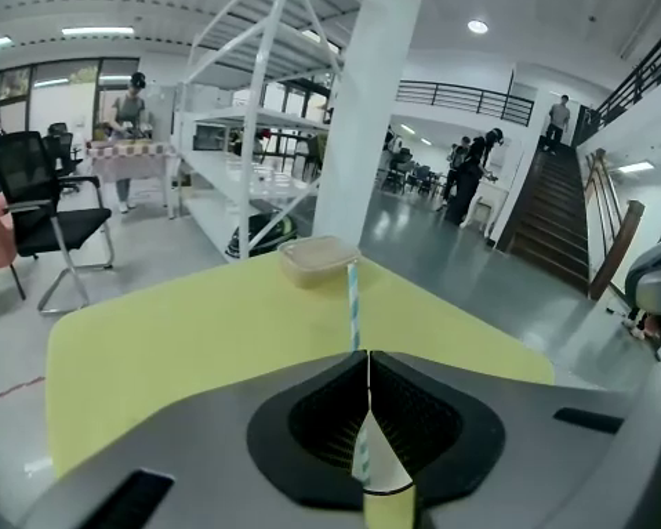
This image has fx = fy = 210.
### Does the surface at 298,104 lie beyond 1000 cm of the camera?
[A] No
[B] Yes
[A] No

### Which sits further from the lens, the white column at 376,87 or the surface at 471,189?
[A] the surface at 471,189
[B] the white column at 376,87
[A] the surface at 471,189

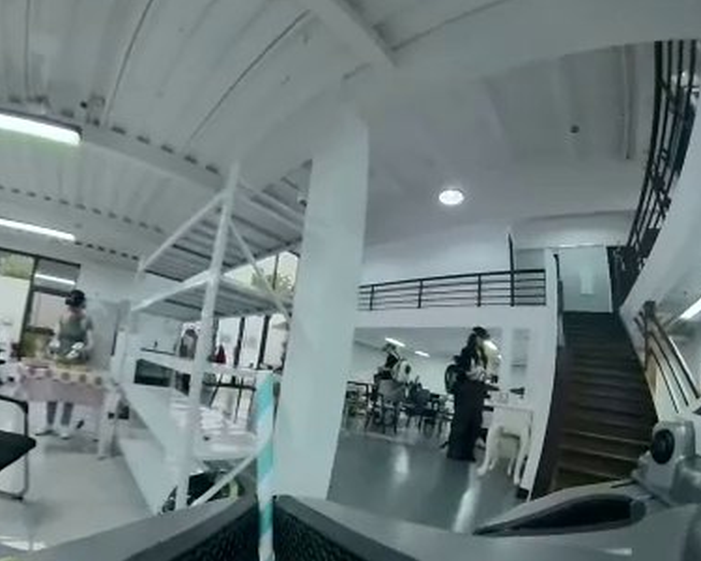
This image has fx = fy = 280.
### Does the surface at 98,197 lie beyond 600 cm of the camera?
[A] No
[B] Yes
[A] No

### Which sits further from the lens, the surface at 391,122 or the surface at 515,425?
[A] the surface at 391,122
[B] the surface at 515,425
[A] the surface at 391,122

